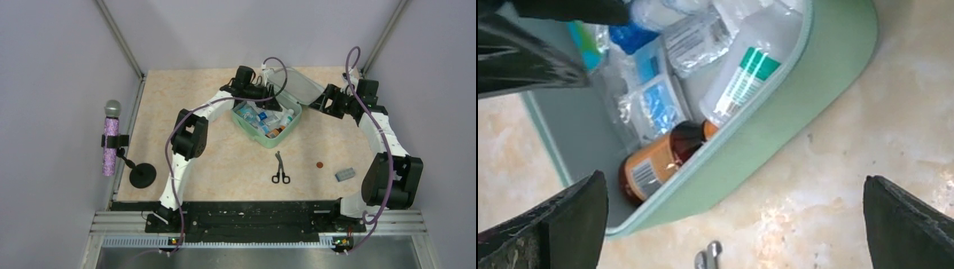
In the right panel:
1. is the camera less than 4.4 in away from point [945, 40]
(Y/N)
N
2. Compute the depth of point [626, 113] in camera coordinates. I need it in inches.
15.6 in
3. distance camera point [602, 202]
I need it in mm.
146 mm
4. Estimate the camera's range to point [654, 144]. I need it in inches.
13.6 in
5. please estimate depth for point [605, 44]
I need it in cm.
40.4 cm
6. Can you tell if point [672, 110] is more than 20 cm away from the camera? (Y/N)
Y
